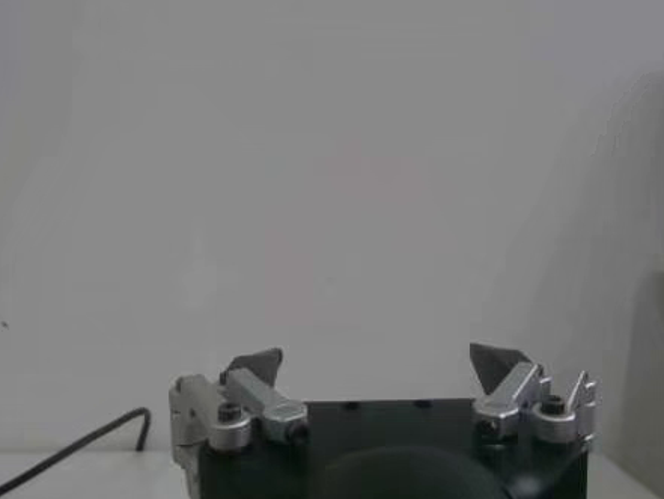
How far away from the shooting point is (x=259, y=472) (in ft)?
0.422

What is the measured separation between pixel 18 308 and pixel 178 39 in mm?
316

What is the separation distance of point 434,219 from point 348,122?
0.142m

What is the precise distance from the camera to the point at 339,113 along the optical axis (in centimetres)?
54.1

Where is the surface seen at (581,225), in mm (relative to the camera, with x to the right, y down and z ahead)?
(294, -28, 566)

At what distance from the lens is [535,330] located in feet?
1.856

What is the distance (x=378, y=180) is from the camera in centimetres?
54.6

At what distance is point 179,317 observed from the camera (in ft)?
1.754

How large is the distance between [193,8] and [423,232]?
337 mm

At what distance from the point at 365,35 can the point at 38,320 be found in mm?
451

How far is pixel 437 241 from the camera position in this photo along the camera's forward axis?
1.817 feet

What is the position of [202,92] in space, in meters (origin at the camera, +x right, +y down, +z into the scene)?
(-0.133, -0.162, 0.527)

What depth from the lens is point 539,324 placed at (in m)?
0.566

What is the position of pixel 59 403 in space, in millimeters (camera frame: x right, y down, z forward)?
(-278, 157, 529)

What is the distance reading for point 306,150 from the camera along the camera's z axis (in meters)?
0.539

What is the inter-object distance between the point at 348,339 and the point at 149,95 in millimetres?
329

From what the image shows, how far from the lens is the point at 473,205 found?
556mm

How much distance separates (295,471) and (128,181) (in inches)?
18.15
